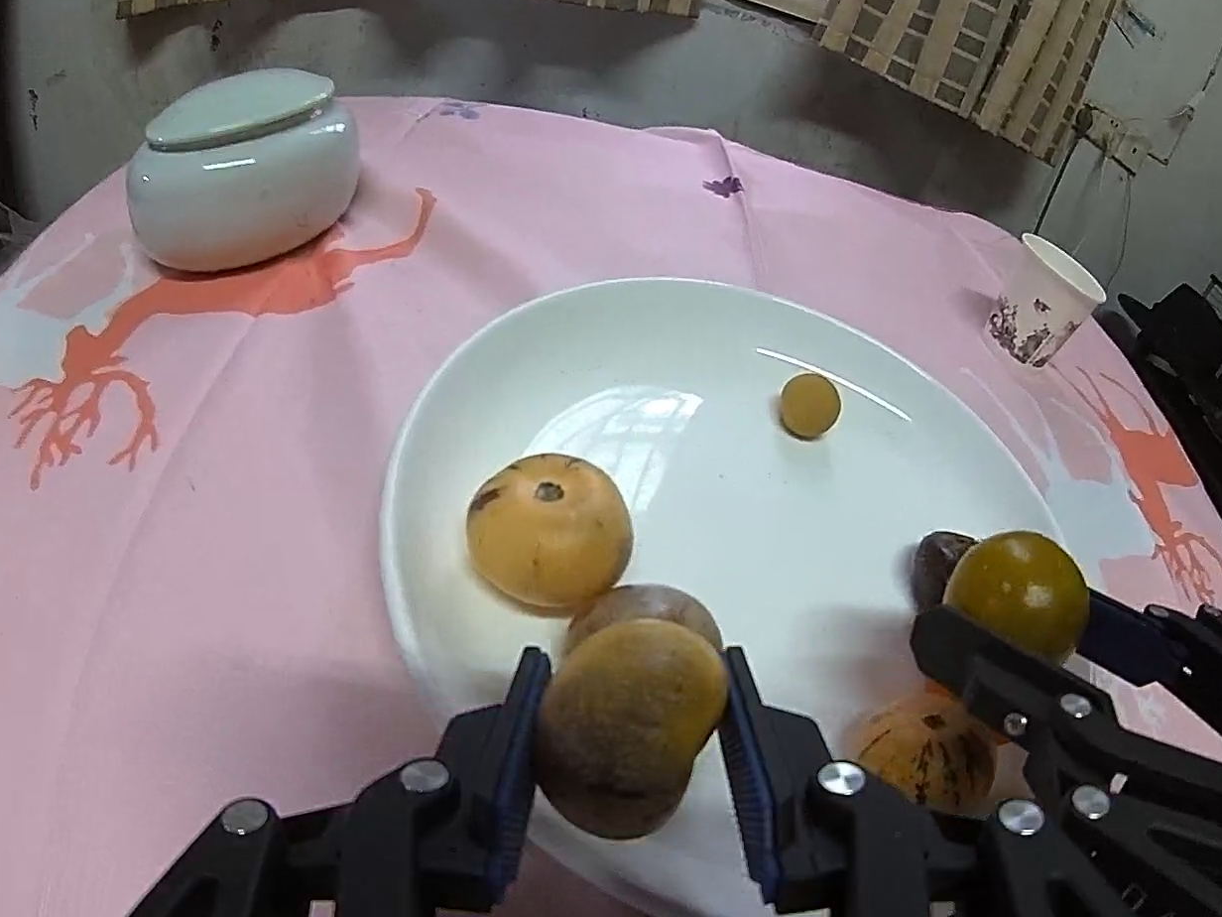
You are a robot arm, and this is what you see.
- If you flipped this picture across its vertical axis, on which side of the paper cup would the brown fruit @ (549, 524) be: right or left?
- right
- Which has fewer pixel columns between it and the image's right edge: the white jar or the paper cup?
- the paper cup
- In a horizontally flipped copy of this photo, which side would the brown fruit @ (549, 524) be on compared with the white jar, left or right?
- left
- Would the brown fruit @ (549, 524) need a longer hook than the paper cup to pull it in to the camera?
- no
